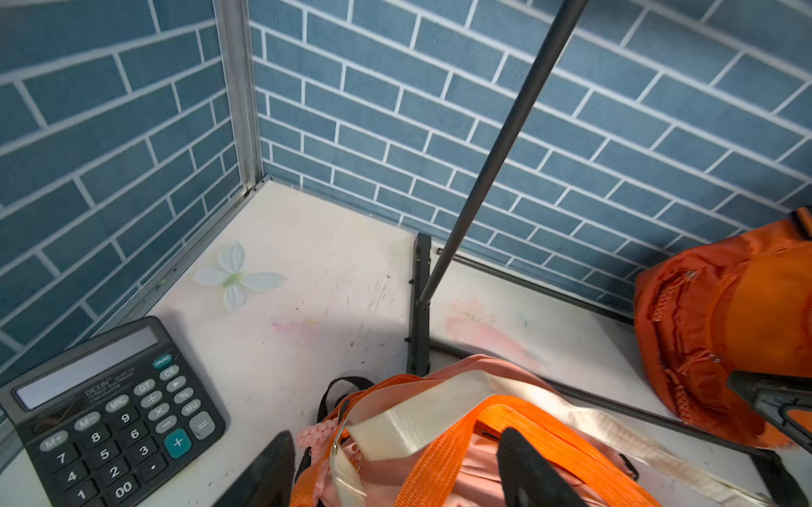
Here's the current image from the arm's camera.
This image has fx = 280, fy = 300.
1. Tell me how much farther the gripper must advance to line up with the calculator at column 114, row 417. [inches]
roughly 4.3 inches
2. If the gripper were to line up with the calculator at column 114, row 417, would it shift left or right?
left
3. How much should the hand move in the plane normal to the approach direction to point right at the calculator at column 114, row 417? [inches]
left: 10.0 inches, down: 5.4 inches
